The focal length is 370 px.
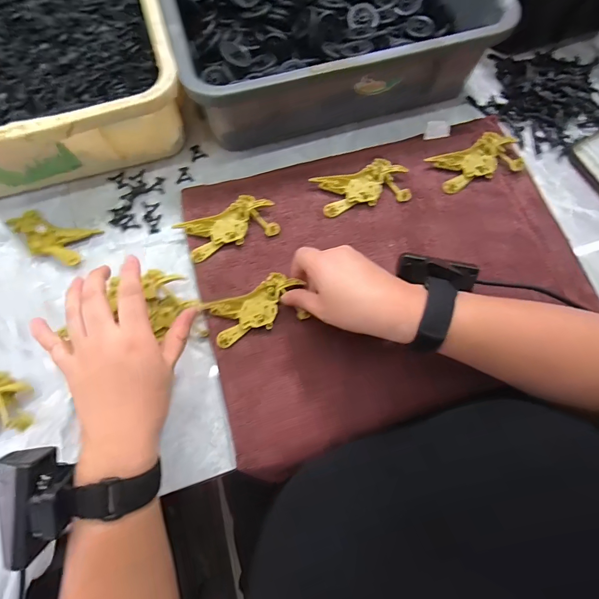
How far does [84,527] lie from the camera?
0.250m

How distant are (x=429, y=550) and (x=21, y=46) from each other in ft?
2.298

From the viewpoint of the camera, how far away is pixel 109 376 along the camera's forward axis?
26.6 cm

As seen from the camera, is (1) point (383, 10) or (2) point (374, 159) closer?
(2) point (374, 159)

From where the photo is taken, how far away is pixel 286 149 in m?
0.442

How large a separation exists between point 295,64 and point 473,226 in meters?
0.268

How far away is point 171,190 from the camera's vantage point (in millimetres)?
424

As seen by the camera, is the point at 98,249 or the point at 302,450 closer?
the point at 302,450

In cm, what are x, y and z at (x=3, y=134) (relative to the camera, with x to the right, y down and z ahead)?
(-26.5, -14.8, 32.7)

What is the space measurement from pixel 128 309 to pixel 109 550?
0.169 m

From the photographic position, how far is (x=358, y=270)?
304mm

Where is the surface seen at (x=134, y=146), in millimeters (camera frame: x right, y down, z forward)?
(-181, -168, 400)

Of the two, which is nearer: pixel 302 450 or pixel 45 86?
pixel 302 450

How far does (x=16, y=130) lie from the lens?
329 millimetres

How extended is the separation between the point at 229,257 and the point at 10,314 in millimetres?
207

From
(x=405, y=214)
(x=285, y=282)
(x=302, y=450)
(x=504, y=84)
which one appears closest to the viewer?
(x=302, y=450)

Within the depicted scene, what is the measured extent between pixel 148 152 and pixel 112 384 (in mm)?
280

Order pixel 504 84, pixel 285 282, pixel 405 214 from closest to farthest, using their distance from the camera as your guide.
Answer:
pixel 285 282
pixel 405 214
pixel 504 84

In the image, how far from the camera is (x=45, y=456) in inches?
10.20

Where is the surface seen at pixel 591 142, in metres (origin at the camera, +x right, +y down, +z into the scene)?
(0.351, -0.189, 0.439)

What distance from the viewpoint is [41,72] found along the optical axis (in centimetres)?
42.0

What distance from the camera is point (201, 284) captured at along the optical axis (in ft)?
1.257

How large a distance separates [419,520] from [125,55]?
23.96 inches
